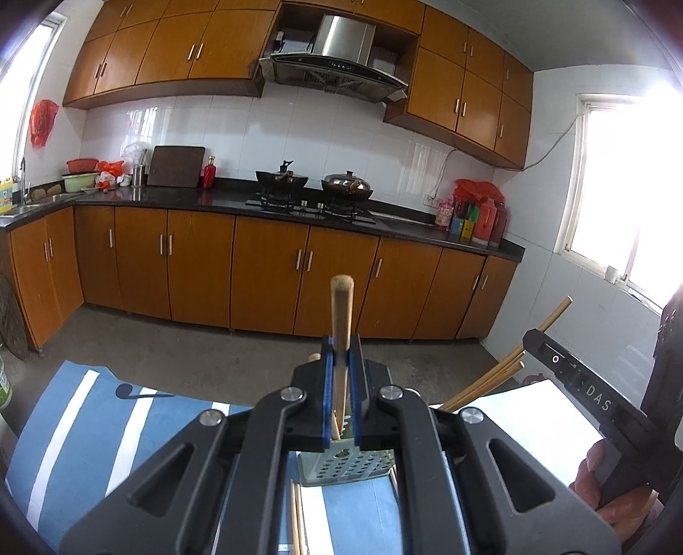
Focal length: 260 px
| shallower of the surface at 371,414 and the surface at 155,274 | the surface at 371,414 |
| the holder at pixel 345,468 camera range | 25.3 centimetres |
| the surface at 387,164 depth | 176.6 centimetres |
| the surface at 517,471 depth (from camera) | 4.1 centimetres |
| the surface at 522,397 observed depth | 49.5 centimetres |
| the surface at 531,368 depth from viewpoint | 139.4 centimetres |
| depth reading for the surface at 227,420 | 6.0 centimetres |
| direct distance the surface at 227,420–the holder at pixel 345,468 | 27.1 centimetres |
